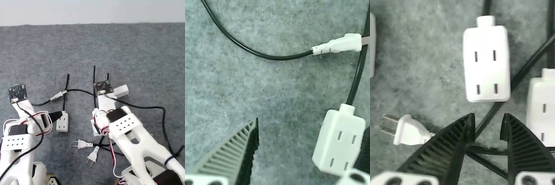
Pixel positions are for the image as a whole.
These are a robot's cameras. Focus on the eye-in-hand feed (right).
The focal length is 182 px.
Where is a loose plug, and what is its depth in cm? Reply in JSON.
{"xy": [406, 128], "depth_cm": 16.1}
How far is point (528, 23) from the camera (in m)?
0.132
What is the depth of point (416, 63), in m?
0.152
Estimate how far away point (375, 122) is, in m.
0.171
